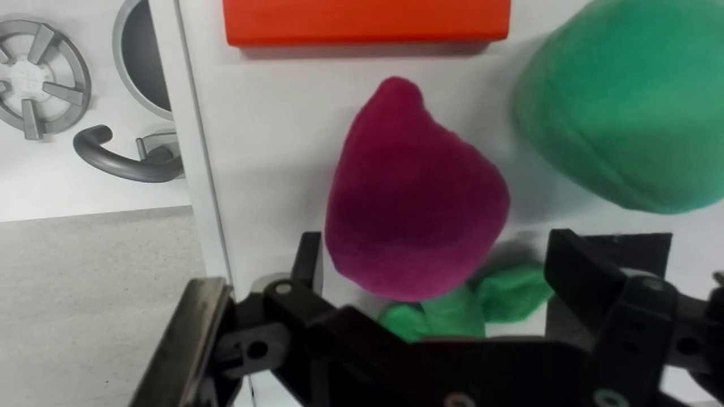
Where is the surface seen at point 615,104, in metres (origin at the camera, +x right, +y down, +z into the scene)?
(0.065, -0.025, 0.106)

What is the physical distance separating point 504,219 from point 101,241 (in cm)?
114.1

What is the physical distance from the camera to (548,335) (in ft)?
0.593

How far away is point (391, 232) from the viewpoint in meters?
0.127

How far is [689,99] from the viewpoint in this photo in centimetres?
10.1

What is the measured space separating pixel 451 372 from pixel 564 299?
0.304 ft

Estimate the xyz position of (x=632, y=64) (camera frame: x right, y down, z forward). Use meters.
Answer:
(0.068, -0.035, 0.104)

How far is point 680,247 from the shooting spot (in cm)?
17.1

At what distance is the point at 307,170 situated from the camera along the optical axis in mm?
160

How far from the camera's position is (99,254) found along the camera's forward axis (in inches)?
41.10

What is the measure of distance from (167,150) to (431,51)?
449 millimetres

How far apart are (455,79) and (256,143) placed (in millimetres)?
78

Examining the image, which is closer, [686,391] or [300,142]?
[300,142]

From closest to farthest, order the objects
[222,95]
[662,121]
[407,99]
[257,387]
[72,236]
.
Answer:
[662,121], [407,99], [222,95], [257,387], [72,236]

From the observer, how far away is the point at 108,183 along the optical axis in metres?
0.540

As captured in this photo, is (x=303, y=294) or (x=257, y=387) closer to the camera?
(x=303, y=294)

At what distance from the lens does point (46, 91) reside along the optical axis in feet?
1.606

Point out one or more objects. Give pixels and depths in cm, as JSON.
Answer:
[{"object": "round grey metal-look sink", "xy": [138, 57], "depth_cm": 50.6}, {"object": "round green plush ball", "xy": [628, 107], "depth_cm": 10.5}]
